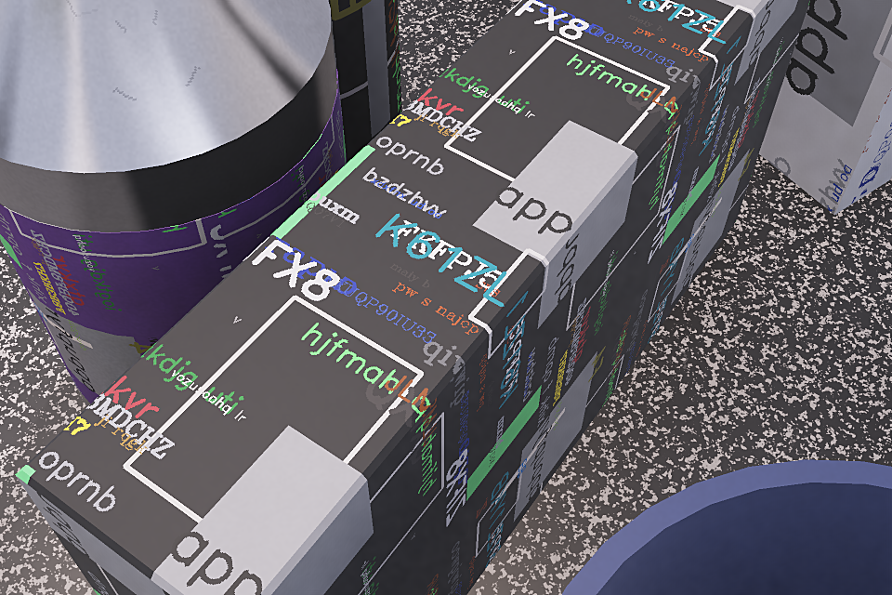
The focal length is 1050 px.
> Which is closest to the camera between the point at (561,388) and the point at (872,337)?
point at (561,388)
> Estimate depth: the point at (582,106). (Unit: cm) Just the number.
17.0
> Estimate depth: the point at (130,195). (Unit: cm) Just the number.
15.9
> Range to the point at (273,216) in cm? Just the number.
17.7
